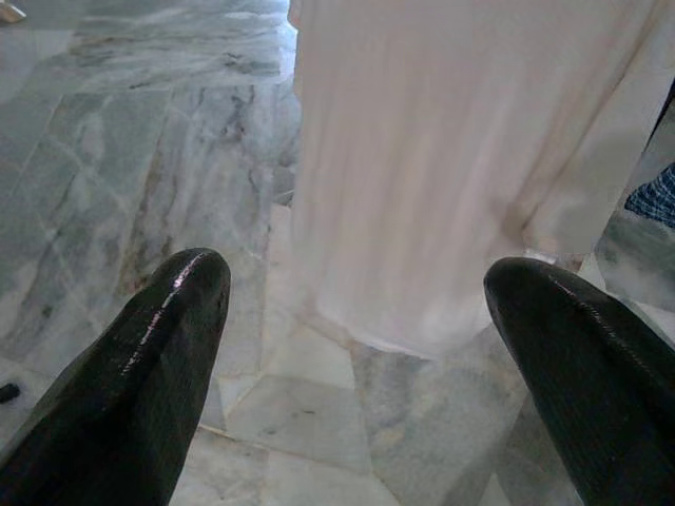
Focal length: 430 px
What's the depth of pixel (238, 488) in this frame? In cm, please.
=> roughly 67.1 cm
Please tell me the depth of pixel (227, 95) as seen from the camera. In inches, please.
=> roughly 45.7 in
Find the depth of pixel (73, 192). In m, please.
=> roughly 0.962 m
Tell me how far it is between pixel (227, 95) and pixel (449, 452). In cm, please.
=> roughly 102.2 cm
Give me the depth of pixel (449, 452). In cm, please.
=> roughly 71.8 cm
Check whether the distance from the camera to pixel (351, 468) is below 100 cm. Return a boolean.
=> true
